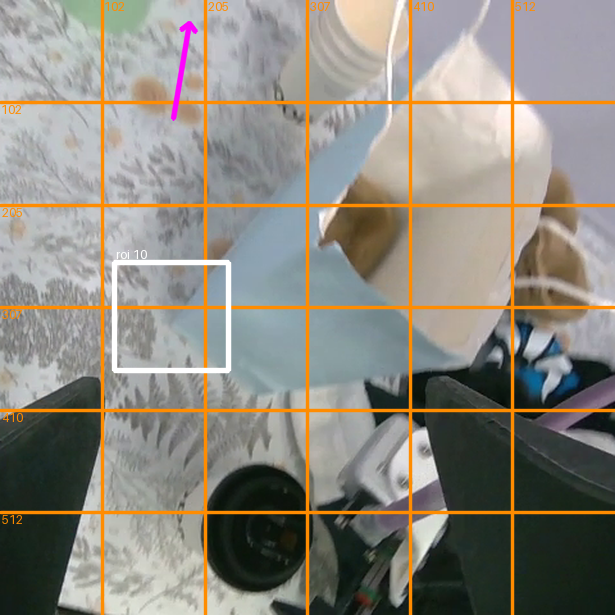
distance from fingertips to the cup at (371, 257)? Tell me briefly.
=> The Euclidean distance from the gripper fingertips to the cup at (371, 257) is 16.1 in.
